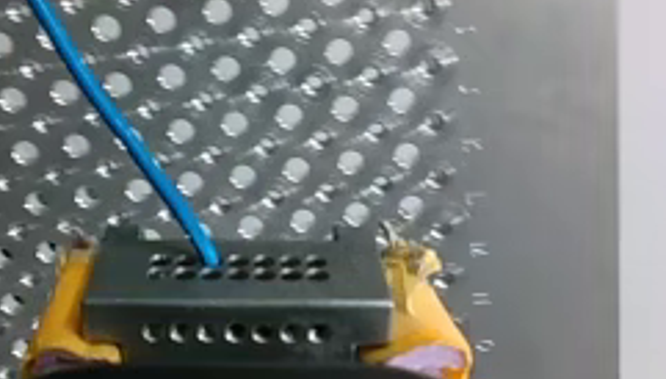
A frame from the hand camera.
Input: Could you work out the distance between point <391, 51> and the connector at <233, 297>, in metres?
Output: 0.186 metres
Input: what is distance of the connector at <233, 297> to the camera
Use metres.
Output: 0.119 metres
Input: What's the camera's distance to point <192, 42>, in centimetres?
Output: 29.0 centimetres
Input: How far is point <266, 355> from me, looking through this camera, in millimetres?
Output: 122 millimetres
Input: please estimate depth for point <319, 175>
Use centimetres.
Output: 30.3 centimetres
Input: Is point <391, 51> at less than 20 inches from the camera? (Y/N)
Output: Y
